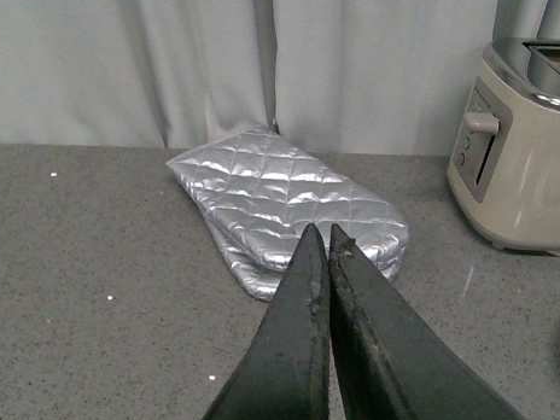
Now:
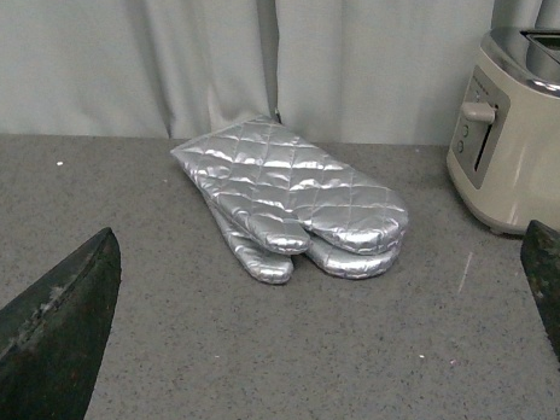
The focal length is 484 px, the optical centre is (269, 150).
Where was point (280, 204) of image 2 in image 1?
[278, 218]
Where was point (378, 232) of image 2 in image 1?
[378, 248]
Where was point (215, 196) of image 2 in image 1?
[211, 209]
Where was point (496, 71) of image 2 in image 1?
[498, 84]
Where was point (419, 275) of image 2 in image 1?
[419, 292]
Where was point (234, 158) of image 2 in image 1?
[231, 170]
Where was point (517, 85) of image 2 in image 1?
[519, 98]
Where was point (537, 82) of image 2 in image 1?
[540, 96]
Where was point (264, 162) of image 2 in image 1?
[262, 174]
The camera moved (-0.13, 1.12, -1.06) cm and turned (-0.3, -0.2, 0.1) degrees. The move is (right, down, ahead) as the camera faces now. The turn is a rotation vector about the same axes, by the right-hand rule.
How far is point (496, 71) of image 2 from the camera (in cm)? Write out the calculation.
In image 1: (498, 84)
Lens distortion: small
Corrected for the turn = (498, 84) rotated by (0.3, 0.2, -0.1) degrees = (500, 81)
Shift in y = 81 − 71 = 10 px
Pixels from centre = 81 − 150 = -69 px
Depth = (focal length × move down − pixels from centre × move ahead) / shift = (484 × 1.12 − (-69) × (-1.06)) / 10 = (542.08 − 73.14) / 10 = 468.94 / 10 = 46.9 cm
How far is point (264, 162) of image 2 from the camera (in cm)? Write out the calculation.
In image 1: (262, 174)
Lens distortion: small
Corrected for the turn = (262, 174) rotated by (0.3, 0.2, -0.1) degrees = (264, 171)
Shift in y = 171 − 162 = 9 px, too small to triangulate
Depth by eye ≈ 57.5 cm
